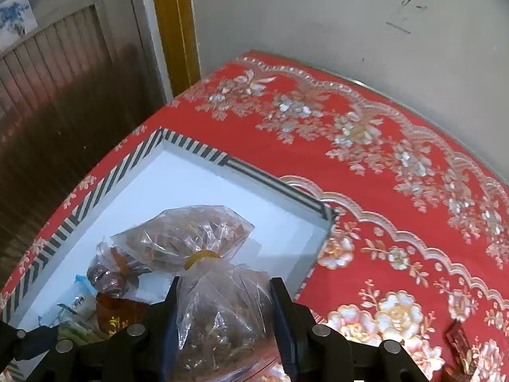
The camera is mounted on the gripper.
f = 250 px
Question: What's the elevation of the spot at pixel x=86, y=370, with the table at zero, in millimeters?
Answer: 142 mm

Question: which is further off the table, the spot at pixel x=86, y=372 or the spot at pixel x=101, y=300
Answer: The spot at pixel x=86, y=372

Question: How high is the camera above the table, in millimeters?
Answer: 217 mm

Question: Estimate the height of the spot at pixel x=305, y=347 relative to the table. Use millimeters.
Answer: 133 mm

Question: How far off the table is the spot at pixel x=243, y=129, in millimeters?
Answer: 0 mm

